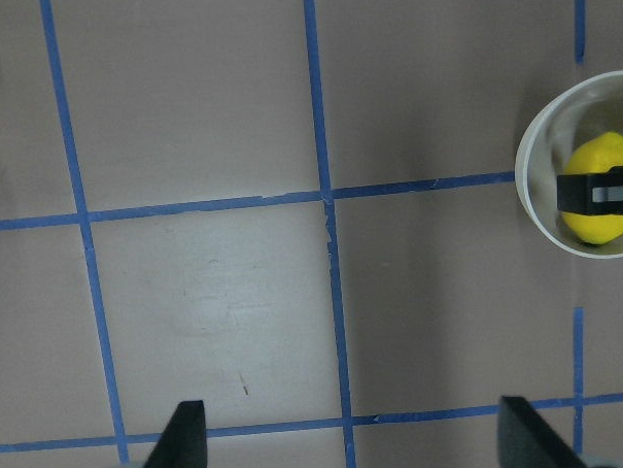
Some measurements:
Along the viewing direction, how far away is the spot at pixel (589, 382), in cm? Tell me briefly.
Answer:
Around 49.1 centimetres.
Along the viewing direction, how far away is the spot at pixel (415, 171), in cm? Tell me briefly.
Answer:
Around 45.8 centimetres.
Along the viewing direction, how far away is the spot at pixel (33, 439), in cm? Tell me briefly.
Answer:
Around 50.7 centimetres.
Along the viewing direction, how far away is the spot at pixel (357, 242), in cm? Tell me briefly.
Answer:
Around 47.0 centimetres.
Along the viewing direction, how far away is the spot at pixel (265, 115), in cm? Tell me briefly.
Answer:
Around 45.1 centimetres.
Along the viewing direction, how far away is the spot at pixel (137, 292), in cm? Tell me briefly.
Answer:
Around 48.0 centimetres.
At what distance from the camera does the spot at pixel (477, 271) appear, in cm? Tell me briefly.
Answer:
The depth is 47.4 centimetres.
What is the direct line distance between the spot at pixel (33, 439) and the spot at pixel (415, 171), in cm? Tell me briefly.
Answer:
They're about 48.8 centimetres apart.
